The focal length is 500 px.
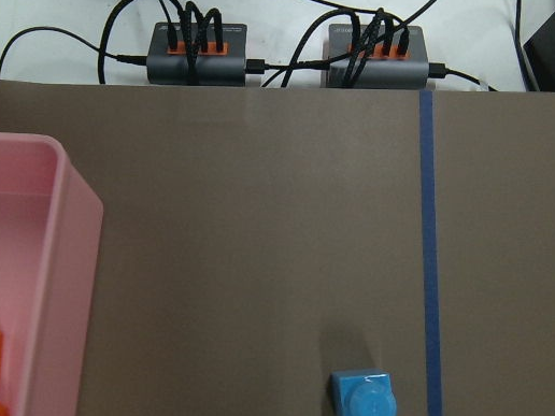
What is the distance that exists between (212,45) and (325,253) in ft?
0.80

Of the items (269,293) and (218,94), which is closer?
(269,293)

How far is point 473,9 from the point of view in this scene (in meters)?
0.53

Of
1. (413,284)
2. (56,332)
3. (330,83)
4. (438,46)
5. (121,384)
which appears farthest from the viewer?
(438,46)

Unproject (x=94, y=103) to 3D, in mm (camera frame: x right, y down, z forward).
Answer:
(-142, -81, 380)

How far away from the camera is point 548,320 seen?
35.4 centimetres

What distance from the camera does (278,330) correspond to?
34.6cm

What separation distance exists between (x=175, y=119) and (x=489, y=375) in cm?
29.0

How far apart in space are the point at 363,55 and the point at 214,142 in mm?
165

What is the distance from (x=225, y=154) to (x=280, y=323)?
13.1 centimetres

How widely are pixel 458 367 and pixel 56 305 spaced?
263 mm

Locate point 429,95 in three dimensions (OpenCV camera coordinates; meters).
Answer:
(0.118, -0.088, 0.390)

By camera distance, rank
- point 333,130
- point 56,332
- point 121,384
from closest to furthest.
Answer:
1. point 56,332
2. point 121,384
3. point 333,130

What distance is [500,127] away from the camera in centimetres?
38.6

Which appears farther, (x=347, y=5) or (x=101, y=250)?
(x=347, y=5)

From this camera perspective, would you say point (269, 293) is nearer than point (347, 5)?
Yes

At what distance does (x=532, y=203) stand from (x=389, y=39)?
0.637ft

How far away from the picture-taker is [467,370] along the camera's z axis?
0.34 metres

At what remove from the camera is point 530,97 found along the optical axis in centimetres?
39.2

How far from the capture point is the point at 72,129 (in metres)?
0.37

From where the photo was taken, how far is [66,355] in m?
0.30

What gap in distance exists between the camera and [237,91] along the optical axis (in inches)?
15.17

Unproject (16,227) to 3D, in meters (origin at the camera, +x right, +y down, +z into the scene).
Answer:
(-0.190, 0.014, 0.355)
